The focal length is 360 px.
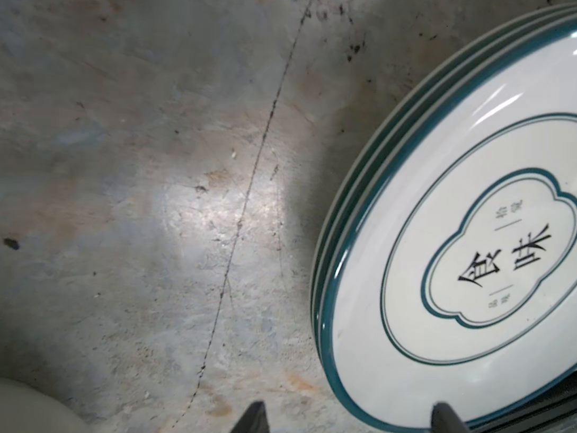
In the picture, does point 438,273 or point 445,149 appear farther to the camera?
point 438,273

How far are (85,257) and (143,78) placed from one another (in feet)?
0.207

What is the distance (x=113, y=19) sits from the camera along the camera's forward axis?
0.345 ft

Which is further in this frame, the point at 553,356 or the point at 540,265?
the point at 553,356

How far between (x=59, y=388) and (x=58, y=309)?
40 mm

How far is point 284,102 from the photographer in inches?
4.85

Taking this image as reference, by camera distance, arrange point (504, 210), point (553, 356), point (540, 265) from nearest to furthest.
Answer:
point (504, 210)
point (540, 265)
point (553, 356)

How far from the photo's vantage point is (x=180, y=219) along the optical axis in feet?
0.450

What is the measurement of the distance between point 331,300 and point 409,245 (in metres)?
0.043

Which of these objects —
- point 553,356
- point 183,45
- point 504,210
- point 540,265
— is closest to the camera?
point 183,45

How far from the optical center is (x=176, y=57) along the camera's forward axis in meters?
0.112

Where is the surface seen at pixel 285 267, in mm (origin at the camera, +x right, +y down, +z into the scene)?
(0, 21, 157)

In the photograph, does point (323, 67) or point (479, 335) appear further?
point (479, 335)

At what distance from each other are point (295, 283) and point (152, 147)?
7.8 centimetres

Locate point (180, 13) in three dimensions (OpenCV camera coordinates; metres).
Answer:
(-0.029, -0.053, 0.107)

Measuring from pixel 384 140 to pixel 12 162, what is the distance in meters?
0.109

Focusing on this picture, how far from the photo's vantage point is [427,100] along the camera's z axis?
0.100 metres

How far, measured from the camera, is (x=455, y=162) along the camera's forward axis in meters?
0.123

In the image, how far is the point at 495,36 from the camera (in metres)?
0.098

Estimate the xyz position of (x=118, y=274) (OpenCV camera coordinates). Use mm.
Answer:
(-60, 20, 144)

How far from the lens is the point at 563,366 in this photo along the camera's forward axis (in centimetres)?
18.7

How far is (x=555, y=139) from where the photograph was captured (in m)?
0.129

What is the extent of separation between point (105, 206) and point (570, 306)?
0.234 metres
